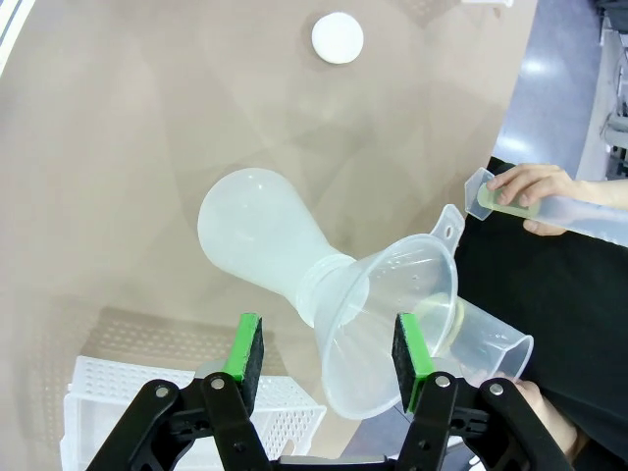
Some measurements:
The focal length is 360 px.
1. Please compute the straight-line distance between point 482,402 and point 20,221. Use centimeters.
Looks like 34 cm.
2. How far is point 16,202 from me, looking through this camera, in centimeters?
I'd estimate 23 cm.
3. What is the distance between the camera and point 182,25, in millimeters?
Looks like 252 mm.
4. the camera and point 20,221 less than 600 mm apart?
yes
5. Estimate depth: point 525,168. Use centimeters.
It's 35 cm away.
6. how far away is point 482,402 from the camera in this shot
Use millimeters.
Looks like 90 mm.
